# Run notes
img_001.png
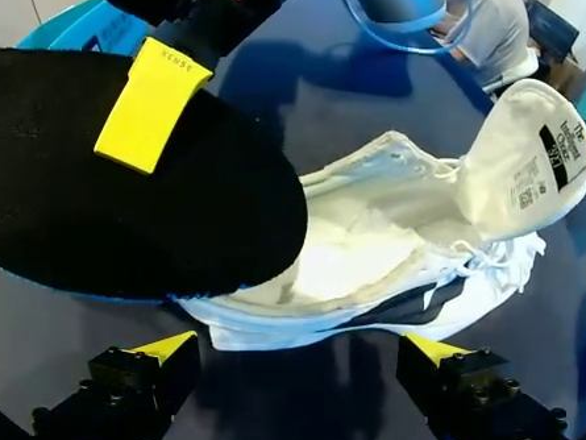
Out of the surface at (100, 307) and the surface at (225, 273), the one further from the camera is the surface at (100, 307).
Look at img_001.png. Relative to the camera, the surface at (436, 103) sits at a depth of 33 cm.
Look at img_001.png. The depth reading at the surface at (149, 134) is 7 cm.
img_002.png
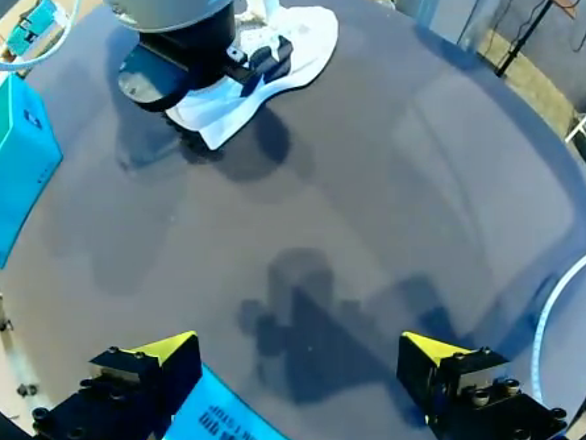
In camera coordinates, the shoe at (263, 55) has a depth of 28 cm.
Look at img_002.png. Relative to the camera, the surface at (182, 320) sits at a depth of 29 cm.
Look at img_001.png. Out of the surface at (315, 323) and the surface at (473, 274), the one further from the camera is the surface at (473, 274).
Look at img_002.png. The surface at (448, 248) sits 29 cm from the camera.
